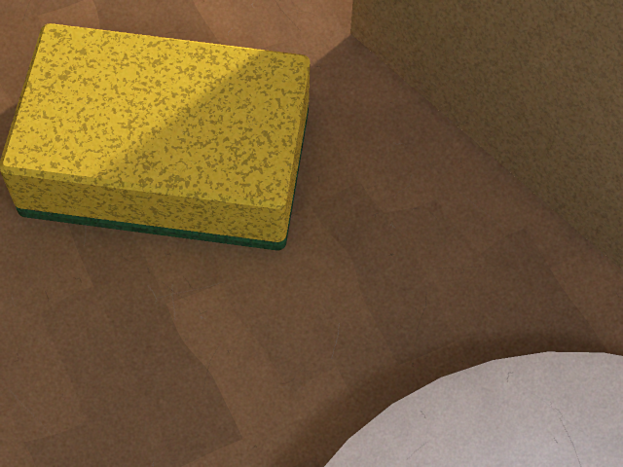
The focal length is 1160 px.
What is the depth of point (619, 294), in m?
0.43
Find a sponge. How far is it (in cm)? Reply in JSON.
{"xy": [159, 136], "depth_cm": 42.2}
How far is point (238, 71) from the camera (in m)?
0.44
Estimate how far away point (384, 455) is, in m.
0.39
